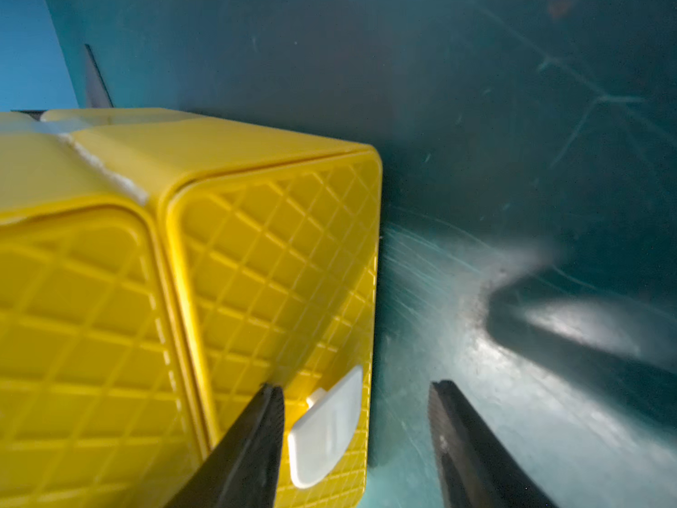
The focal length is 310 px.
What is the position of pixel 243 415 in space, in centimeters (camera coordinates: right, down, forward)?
(-2.3, 3.6, 7.8)

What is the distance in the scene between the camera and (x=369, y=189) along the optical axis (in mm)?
104

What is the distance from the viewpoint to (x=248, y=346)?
0.088m

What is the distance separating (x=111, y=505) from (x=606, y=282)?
0.127 m

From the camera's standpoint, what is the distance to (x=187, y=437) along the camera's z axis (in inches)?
3.27

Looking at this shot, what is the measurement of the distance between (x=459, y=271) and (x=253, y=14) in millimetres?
142

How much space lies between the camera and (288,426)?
107 mm

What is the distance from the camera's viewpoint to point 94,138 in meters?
0.106

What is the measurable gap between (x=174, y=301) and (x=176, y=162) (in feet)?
0.098

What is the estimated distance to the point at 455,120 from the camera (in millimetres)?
90

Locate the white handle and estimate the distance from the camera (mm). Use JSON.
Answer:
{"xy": [326, 429], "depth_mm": 112}

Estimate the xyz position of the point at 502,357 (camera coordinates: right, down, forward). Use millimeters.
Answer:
(55, 32, 103)

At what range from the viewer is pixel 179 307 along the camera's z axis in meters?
0.071

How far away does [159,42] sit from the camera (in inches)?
8.65

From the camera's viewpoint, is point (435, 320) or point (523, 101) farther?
point (435, 320)

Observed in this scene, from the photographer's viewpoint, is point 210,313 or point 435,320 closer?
point 210,313

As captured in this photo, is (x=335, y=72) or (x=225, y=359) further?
(x=335, y=72)
